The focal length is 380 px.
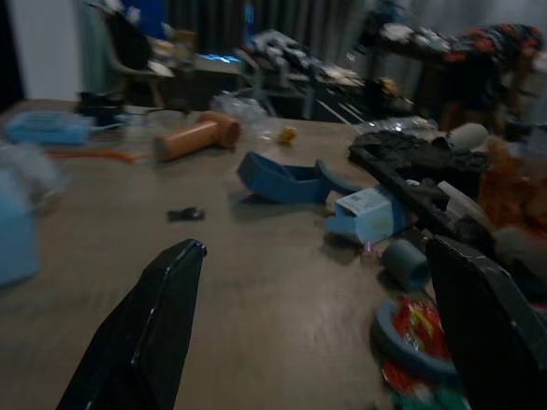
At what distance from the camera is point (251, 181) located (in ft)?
1.314

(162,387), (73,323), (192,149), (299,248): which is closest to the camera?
(162,387)

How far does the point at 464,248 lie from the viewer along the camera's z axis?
0.092 meters

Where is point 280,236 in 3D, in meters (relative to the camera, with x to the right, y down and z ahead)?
(0.008, 0.030, 0.368)

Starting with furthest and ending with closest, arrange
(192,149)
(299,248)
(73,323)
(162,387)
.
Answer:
(192,149) → (299,248) → (73,323) → (162,387)

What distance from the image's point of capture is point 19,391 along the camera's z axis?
203 millimetres

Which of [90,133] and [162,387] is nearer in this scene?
[162,387]

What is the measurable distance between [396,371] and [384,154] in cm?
35.0

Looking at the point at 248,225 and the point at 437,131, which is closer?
the point at 248,225

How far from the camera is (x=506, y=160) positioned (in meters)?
0.367

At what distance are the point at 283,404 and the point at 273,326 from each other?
60 millimetres

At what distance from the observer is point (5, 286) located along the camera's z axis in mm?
273

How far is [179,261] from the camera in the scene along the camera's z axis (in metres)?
0.092

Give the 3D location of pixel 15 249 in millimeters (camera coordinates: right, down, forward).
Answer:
(-177, 31, 266)

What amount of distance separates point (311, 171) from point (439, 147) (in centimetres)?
24.4

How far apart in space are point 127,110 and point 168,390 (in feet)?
1.945

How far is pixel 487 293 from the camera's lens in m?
0.077

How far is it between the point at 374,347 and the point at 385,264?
9.9 cm

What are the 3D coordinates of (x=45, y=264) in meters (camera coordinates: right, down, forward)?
(-0.174, 0.046, 0.296)

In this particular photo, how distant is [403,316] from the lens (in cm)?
26.6

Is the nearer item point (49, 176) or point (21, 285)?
point (21, 285)

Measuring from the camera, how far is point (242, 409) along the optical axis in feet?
0.663

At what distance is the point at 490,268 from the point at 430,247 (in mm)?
23
